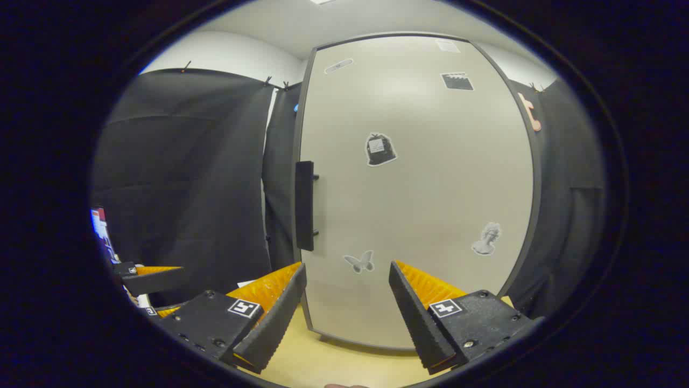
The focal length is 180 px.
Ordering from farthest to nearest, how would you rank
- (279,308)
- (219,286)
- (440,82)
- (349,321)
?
(219,286) > (349,321) > (440,82) > (279,308)

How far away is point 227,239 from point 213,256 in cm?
16.4

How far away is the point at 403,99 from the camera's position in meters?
0.196

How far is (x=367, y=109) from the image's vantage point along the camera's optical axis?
0.224 meters

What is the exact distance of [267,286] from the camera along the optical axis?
9.1 centimetres

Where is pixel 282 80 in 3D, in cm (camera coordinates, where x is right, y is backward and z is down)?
(-46.5, -92.9, -99.5)

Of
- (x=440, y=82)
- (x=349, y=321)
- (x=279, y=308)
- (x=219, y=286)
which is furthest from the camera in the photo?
(x=219, y=286)

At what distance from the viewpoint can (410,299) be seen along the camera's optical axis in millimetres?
80

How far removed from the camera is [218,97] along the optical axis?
65.3 centimetres

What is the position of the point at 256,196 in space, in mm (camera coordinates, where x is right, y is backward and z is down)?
(-551, -976, -8)

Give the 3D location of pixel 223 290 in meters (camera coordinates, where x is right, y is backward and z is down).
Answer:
(-0.793, -0.750, 0.680)

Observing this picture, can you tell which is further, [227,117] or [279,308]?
[227,117]

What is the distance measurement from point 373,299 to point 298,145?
1.075ft

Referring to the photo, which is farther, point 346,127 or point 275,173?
point 275,173

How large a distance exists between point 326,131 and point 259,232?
0.993 m

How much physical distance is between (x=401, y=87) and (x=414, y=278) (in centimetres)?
26.9

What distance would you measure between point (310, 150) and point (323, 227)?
0.146 meters

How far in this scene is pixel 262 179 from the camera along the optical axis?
1016 millimetres

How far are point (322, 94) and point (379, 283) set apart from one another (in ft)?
1.228

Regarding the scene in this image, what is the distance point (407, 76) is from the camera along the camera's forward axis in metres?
0.187

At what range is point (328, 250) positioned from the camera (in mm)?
267

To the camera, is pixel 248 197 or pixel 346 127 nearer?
pixel 346 127

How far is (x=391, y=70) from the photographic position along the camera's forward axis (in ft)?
0.650
